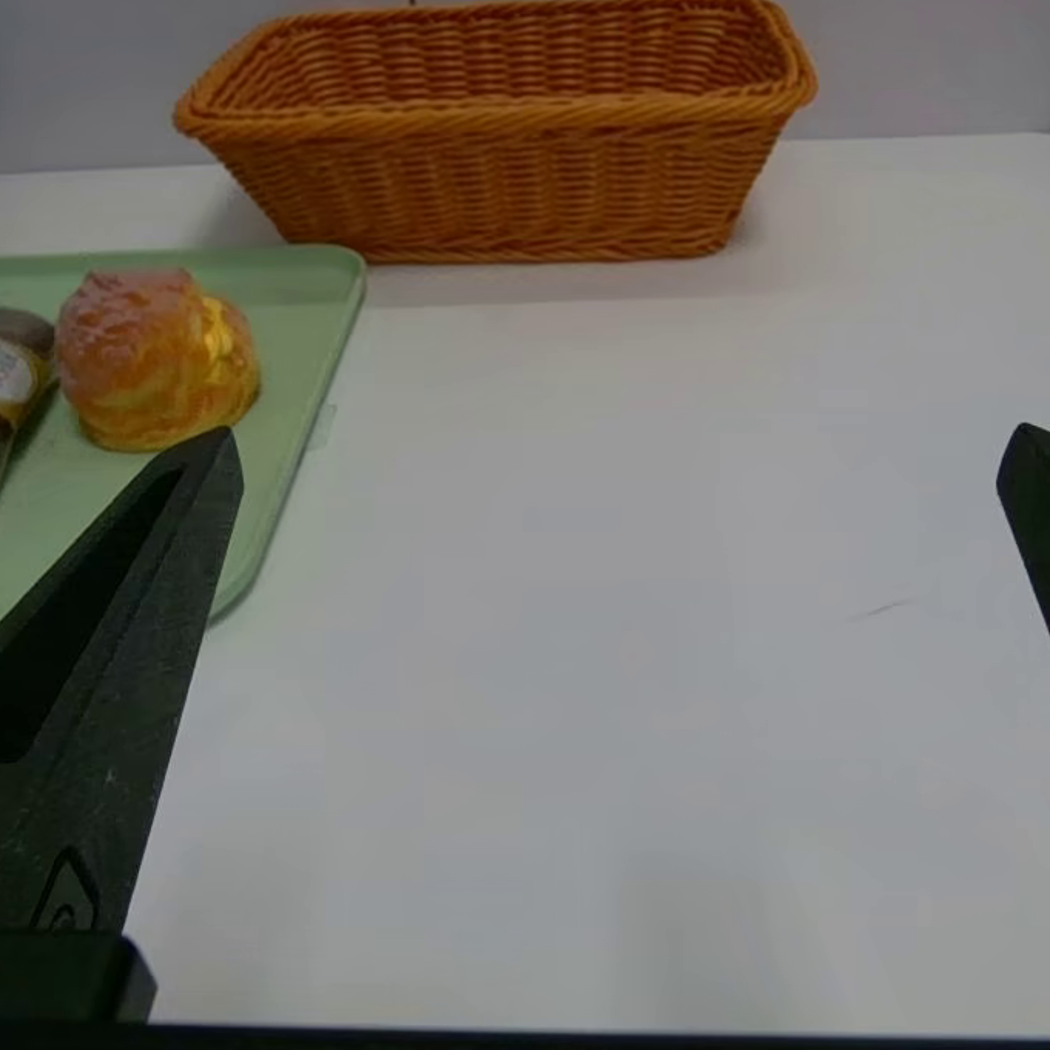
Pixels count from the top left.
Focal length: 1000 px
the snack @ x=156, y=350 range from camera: 36.0 cm.
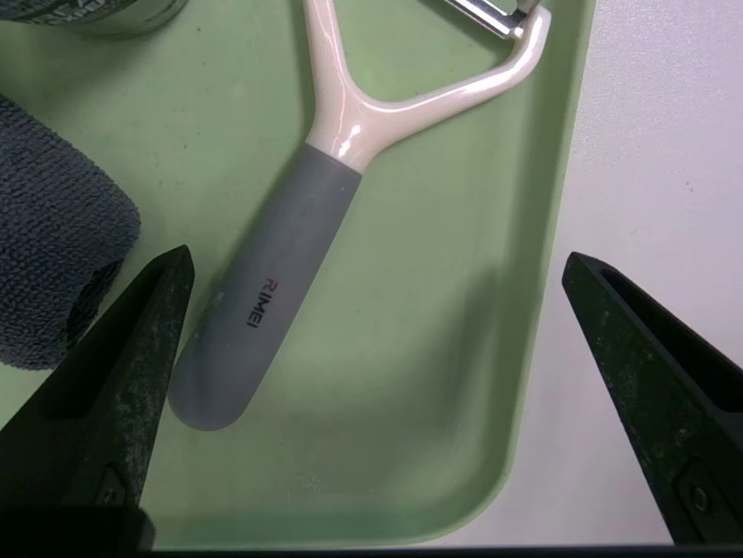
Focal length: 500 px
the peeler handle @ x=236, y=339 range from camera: 13.1 cm.
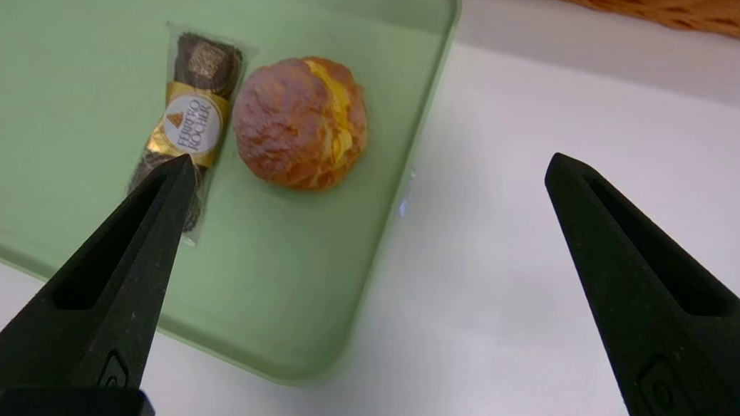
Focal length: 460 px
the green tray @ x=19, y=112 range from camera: 32.7 cm.
